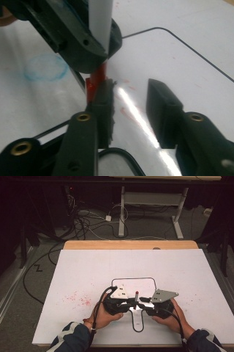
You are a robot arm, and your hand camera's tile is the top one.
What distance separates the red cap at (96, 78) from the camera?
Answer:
3.4 inches.
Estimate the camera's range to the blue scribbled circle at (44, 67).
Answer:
7.2 inches.
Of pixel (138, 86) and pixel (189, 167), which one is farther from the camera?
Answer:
Pixel (138, 86).
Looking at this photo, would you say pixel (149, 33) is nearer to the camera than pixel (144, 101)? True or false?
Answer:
False.
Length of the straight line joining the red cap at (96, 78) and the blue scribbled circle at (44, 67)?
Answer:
4.8 inches.
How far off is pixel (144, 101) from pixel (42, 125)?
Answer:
3.9 inches.
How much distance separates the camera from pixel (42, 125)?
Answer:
5.5 inches.
